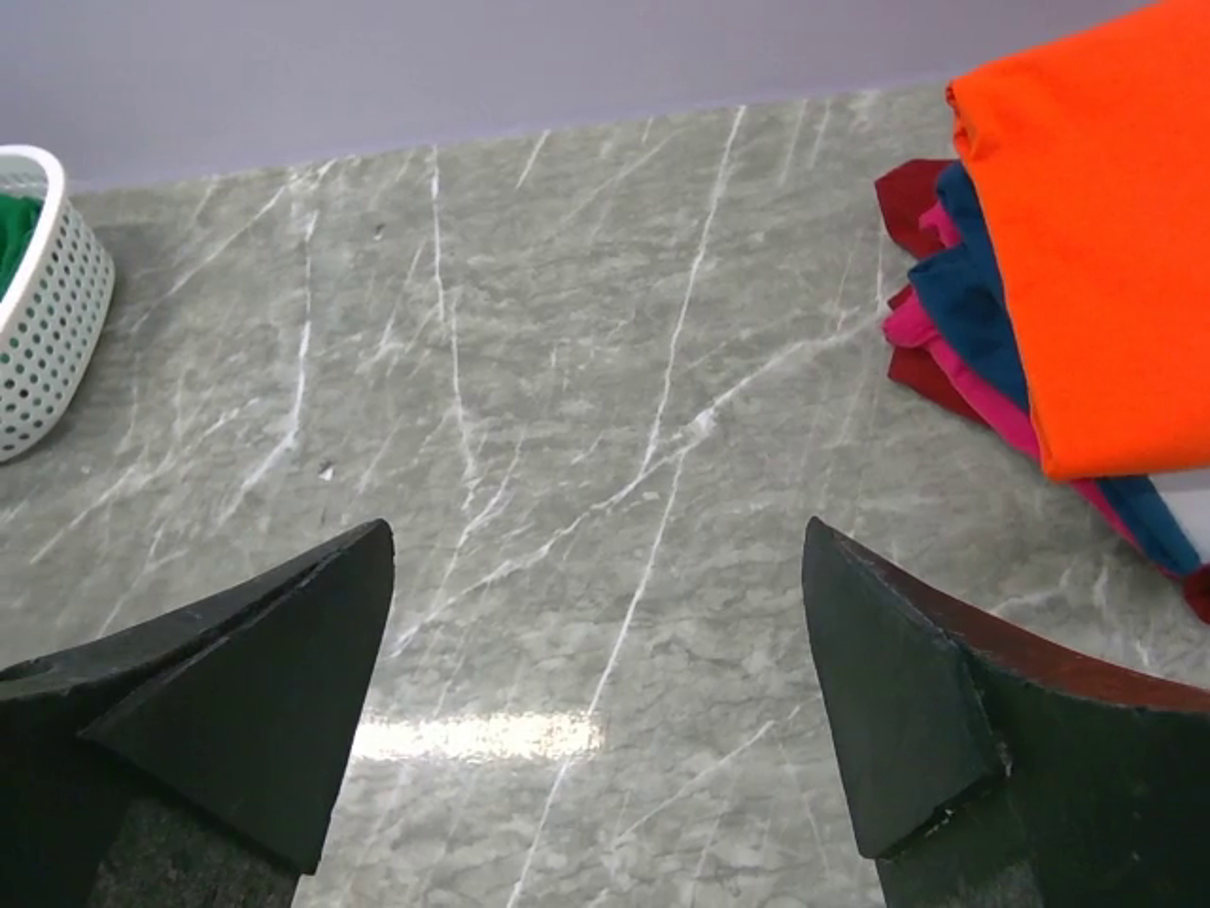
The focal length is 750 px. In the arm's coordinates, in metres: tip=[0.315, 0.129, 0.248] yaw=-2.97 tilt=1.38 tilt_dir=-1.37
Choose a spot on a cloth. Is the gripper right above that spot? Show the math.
Cloth: pixel (1082, 131)
Where the gripper would land: (700, 724)
Error right in the picture ≈ 0.188 m
Error up in the picture ≈ 0.218 m
Picture right, in the arm's axes = (cos(yaw), sin(yaw)) = (cos(-2.97), sin(-2.97)) = (-0.985, -0.171)
Picture up, in the arm's axes = (-sin(yaw), cos(yaw)) = (0.171, -0.985)
Move = error right * picture right + error up * picture up = 0.188 * (-0.985, -0.171) + 0.218 * (0.171, -0.985) = (-0.148, -0.247) m
New position = tip + move = (0.315, 0.129) + (-0.148, -0.247) = (0.167, -0.118) m
Length of the move = sqrt((-0.148)^2 + (-0.247)^2) = 0.288 m
Lined up (within 0.02 m)? 0.288 >= 0.02, so no
